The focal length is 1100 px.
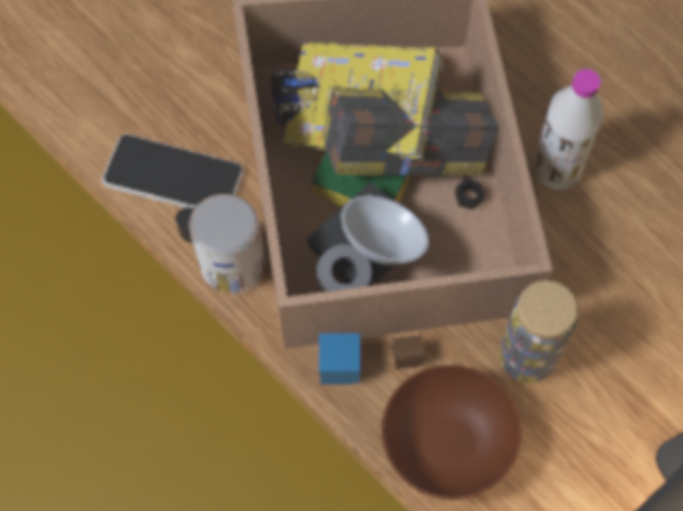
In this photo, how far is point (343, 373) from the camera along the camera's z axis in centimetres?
123.0

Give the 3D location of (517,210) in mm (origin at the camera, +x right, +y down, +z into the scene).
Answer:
(207, -54, 1288)

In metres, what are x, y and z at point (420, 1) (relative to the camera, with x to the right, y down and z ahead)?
(0.100, -0.311, 1.381)

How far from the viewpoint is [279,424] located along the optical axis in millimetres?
1910

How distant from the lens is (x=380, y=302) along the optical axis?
120.4 cm

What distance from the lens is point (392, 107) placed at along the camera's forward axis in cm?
129.4

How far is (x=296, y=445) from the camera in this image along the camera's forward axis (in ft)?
6.210

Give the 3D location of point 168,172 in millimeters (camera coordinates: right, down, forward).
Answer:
(-205, -98, 1378)

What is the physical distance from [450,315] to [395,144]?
0.208 metres

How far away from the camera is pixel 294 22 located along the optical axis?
1389mm

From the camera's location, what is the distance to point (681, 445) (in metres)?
1.216

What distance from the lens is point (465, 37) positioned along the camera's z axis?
145.6 cm

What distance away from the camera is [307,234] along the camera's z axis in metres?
1.347
